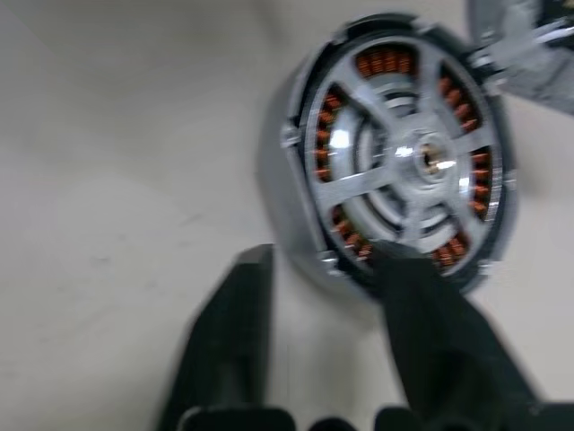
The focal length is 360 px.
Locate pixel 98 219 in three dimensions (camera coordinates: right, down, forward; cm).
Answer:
(-5.6, 0.1, 10.6)

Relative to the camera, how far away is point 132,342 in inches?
4.22

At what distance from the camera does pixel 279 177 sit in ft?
0.412

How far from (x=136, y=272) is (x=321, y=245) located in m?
0.058

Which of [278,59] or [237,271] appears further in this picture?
[278,59]

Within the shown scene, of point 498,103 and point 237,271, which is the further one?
point 498,103

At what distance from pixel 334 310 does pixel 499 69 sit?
104 mm

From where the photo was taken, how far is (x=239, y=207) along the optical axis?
12.3cm

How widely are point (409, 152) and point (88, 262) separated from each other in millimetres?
111

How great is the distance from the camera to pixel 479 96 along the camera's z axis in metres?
0.125

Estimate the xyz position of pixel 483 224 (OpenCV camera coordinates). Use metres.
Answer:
(0.074, 0.004, 0.130)

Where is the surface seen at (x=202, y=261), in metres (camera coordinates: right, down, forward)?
(-0.027, 0.015, 0.117)

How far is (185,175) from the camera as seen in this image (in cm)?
11.7

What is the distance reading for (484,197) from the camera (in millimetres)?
130

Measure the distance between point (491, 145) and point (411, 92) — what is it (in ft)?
0.115

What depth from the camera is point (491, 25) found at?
11.7 centimetres

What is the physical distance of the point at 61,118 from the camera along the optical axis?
103 mm

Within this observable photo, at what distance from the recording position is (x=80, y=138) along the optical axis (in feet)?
0.345

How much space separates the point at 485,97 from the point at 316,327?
102mm

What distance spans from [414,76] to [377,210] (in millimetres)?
47
